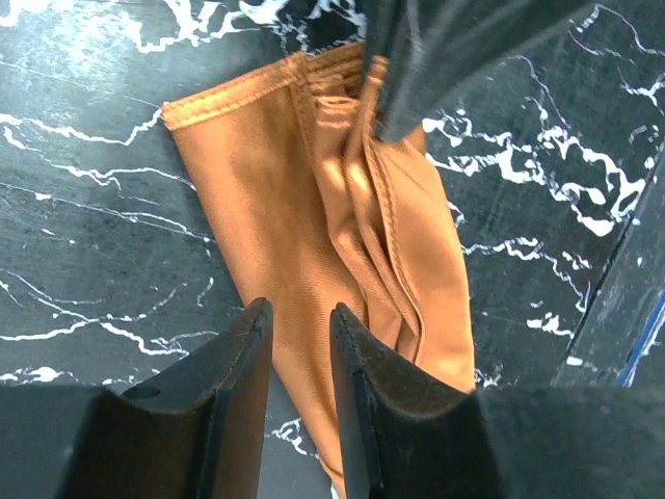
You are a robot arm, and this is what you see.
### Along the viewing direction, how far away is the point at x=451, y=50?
I'd say 4.7 in.

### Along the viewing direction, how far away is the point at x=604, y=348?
I'd say 12.2 in.

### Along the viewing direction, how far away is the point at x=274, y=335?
I'd say 7.3 in.

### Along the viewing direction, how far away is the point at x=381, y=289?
I'd say 7.2 in.

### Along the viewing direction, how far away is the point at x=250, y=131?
I'd say 6.1 in.

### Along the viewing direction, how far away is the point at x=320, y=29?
I'd say 6.8 in.

